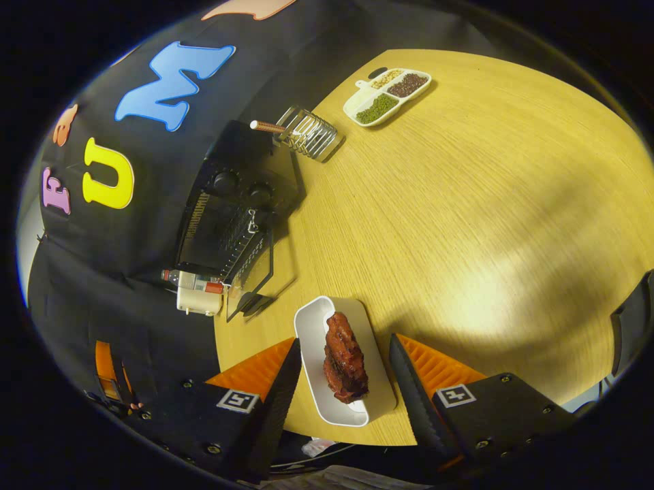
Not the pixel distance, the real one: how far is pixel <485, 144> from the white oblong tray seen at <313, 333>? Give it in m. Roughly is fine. 0.28 m
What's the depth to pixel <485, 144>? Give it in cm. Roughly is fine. 15 cm
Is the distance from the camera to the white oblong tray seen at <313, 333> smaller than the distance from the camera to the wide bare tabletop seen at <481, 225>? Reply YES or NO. NO
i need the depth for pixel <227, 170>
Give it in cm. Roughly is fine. 28 cm
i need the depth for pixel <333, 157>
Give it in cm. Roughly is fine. 34 cm
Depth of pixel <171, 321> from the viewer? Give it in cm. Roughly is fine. 107 cm
